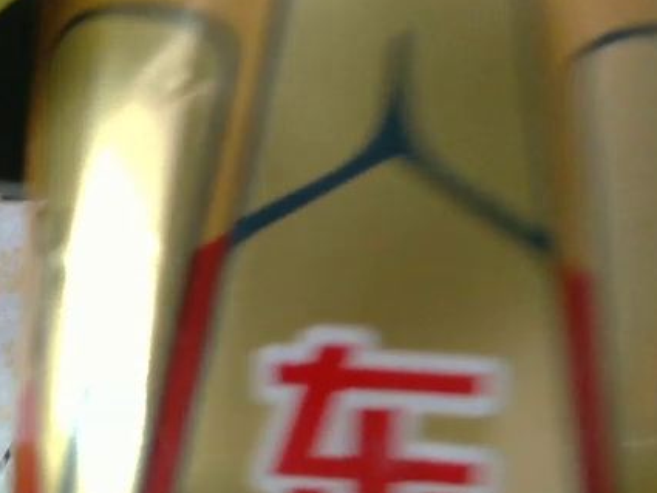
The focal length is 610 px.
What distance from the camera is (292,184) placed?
41mm

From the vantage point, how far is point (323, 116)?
0.041m

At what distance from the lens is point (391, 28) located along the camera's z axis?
4.1 centimetres

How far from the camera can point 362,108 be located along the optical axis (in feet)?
0.135

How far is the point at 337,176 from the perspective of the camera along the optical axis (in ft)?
0.136

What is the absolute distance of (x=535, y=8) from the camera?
0.138 feet

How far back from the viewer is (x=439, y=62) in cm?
4.1
